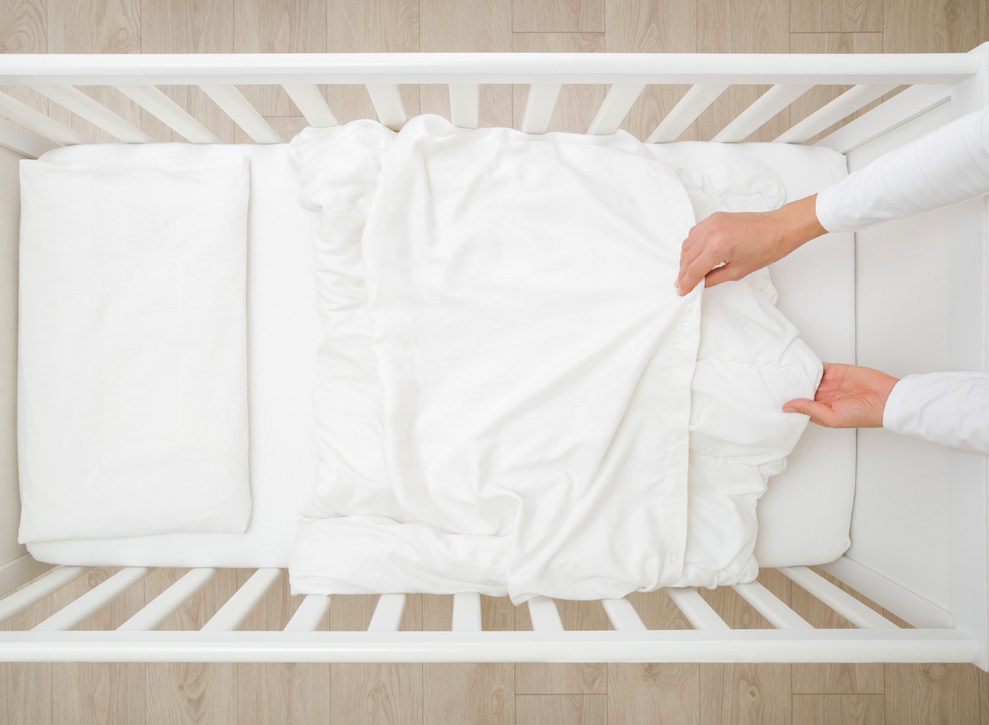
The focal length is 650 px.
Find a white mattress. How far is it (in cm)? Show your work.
Location: (295, 337)
Edges: (28, 545), (852, 355)
Size in pixels = sqrt((852 - 28)^2 + (545 - 355)^2) = 846 px
True size ≈ 124.1 cm
Depth = focal length * true size / size in pixels = 650 * 124.1 / 846 = 95.3 cm
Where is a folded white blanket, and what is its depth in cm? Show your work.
Location: (523, 370)
Edges: (322, 132), (709, 584)
Size in pixels = sqrt((709 - 322)^2 + (584 - 132)^2) = 595 px
True size ≈ 76.6 cm
Depth = focal length * true size / size in pixels = 650 * 76.6 / 595 = 83.7 cm
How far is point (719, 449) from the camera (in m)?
0.853
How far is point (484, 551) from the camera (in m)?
0.830
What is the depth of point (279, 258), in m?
0.957
